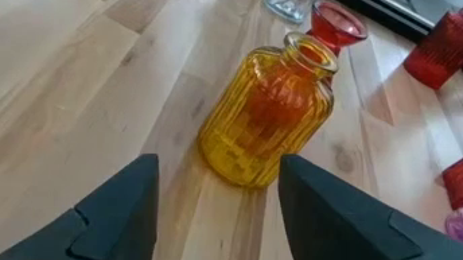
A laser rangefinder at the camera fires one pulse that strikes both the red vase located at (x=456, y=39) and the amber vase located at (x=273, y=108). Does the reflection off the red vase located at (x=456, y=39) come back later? Yes
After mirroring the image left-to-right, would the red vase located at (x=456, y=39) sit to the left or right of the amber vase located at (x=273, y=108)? Left
